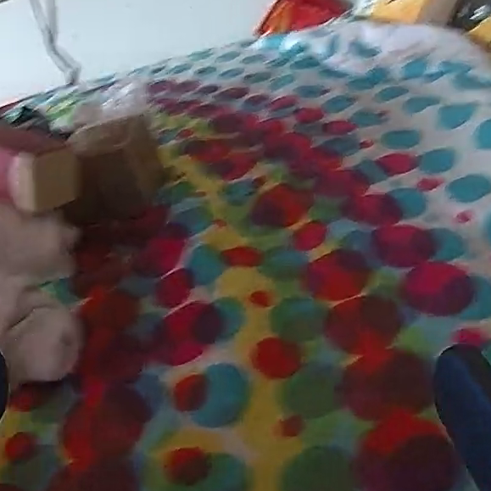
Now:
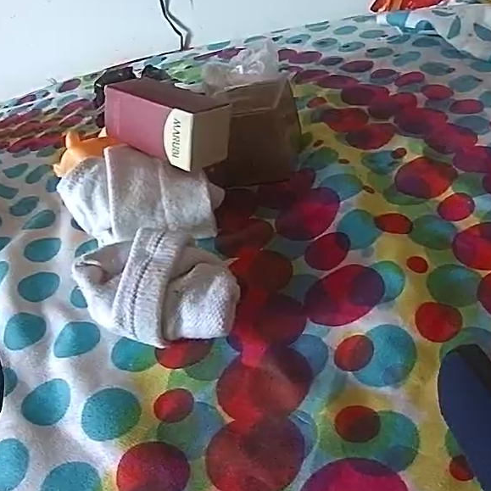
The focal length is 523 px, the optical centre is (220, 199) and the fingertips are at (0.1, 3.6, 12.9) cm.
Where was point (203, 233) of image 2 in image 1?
[56, 275]
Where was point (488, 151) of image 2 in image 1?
[352, 173]
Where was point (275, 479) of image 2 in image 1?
out of view
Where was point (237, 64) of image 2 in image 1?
[105, 100]
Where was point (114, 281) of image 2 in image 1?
out of view
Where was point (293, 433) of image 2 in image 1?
[127, 475]
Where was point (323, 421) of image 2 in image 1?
[155, 463]
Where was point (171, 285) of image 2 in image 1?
[9, 331]
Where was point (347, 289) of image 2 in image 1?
[189, 327]
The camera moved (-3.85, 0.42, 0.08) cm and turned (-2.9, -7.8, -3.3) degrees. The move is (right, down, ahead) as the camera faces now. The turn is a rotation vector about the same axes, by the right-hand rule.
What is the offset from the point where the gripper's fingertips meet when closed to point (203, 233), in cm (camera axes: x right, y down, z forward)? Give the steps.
Same point in image 1: (56, 275)
Lens distortion: too large to triangulate
Estimated depth ≈ 25.5 cm
Right of the camera = (x - centre x) · depth / focal length = (203 - 220) · 25.5 / 523 = -0.8 cm
Down from the camera = (y - centre y) · depth / focal length = (233 - 199) · 25.5 / 523 = 1.7 cm
From the fingertips = (right, down, depth) - fingertips = (-0.8, 1.7, 25.5) - (0.1, 3.6, 12.9) = (-0.9, -1.9, 12.6) cm
Would closing now pinch that exact spot? no
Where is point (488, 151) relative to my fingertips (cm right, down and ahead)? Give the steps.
Same point in image 1: (352, 173)
Lens distortion: too large to triangulate
Estimated depth ≈ 25.6 cm
Right of the camera ≈ 14.5 cm
Down from the camera ≈ -2.6 cm
From the fingertips = (right, down, depth) - fingertips = (14.5, -2.6, 25.6) - (0.1, 3.6, 12.9) = (14.4, -6.2, 12.7) cm
Would closing now pinch that exact spot? no
